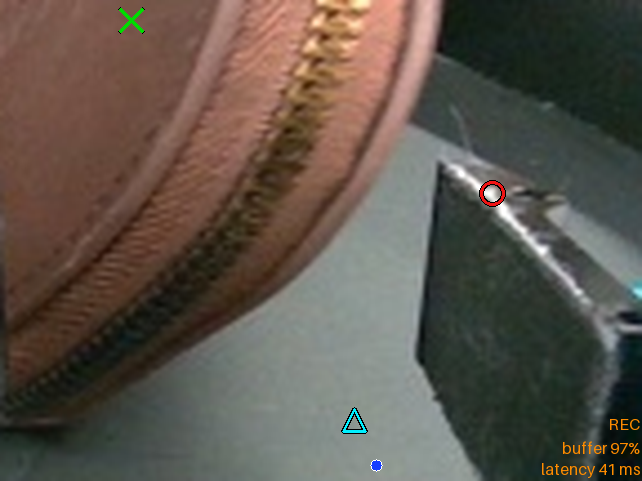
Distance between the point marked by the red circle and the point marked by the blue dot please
5.7 cm.
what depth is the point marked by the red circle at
10.1 cm.
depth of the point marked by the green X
10.7 cm.
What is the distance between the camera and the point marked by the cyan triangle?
14.8 cm.
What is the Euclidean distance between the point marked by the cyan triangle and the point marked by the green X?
7.1 cm.
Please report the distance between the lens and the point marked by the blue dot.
14.4 cm.
